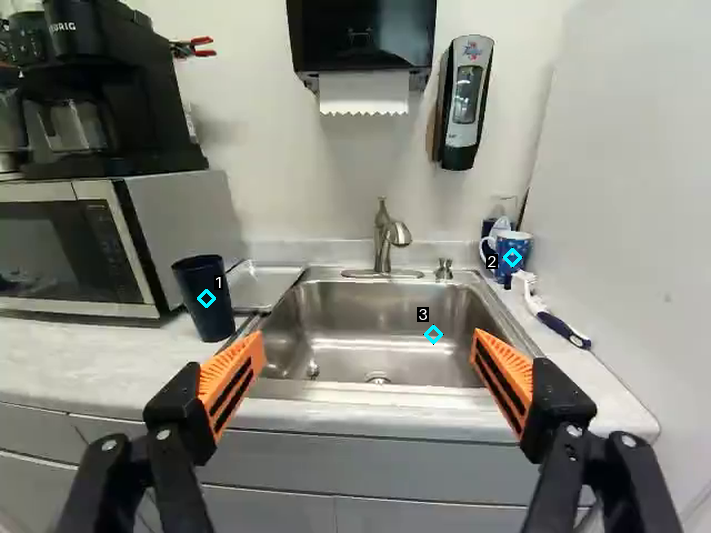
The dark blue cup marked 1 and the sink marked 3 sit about 63 centimeters from each other.
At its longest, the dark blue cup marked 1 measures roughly 19 centimeters.
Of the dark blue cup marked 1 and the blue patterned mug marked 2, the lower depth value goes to the dark blue cup.
